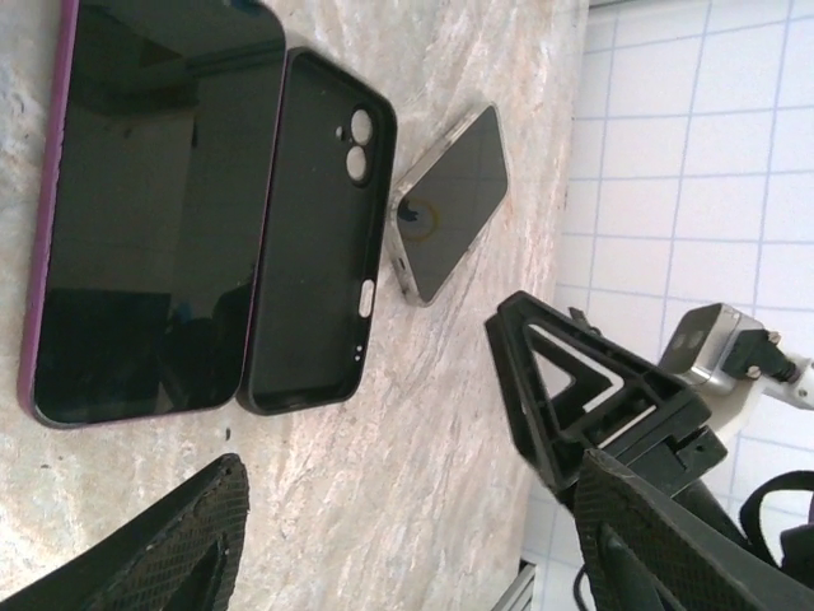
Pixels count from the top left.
[request] To slide the magenta phone away from the centre of the photo, which side of it should you push on, left or right?
(A) left (B) right
[reply] B
[request] Sweeping your eyes across from the left edge, would the magenta phone be seen before or after the midpoint?
(A) after (B) before
[reply] B
